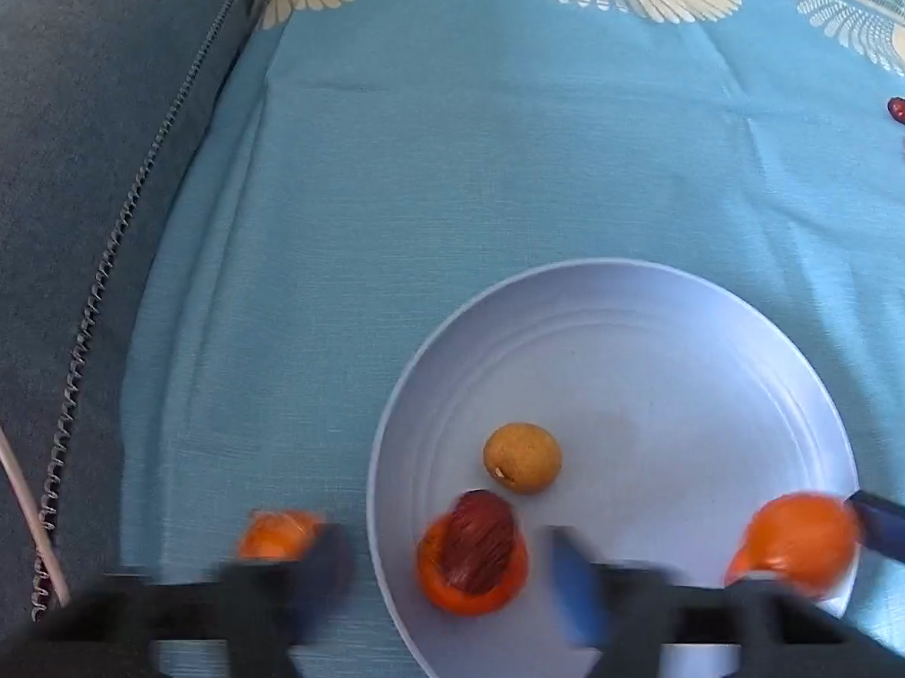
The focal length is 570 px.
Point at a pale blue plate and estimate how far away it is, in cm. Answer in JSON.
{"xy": [684, 410], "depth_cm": 22.4}
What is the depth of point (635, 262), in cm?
22.6
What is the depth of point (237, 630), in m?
0.075
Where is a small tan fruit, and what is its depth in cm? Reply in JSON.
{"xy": [522, 455], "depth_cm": 20.1}
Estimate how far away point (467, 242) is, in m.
0.261
